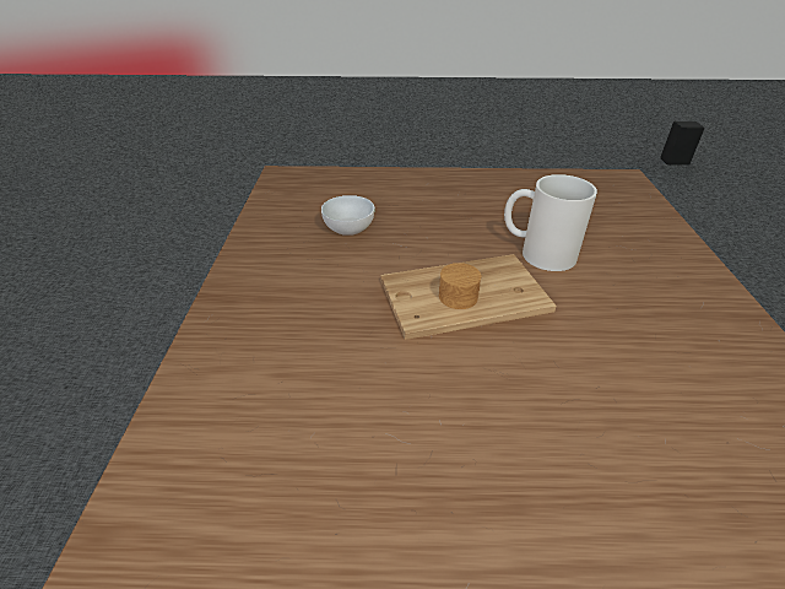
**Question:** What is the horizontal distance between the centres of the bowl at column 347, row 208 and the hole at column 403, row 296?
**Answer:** approximately 20.6 cm

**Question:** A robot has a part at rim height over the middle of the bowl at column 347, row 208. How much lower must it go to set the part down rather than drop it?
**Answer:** approximately 3.2 cm

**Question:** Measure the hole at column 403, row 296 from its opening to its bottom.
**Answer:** approximately 0.5 cm

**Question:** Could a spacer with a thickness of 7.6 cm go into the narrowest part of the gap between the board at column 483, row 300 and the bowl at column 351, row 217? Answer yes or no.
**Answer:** yes

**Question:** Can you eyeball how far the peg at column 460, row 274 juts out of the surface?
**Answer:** approximately 3.5 cm

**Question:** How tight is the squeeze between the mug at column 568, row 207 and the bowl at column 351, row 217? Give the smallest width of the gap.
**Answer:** approximately 19.6 cm

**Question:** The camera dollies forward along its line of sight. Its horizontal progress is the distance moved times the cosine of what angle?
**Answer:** approximately 39°

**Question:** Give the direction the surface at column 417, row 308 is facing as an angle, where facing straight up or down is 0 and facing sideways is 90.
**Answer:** approximately 0°

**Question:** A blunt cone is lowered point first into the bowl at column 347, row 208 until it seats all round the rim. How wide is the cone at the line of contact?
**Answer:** approximately 7.9 cm

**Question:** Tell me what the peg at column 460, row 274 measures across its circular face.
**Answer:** approximately 5.0 cm

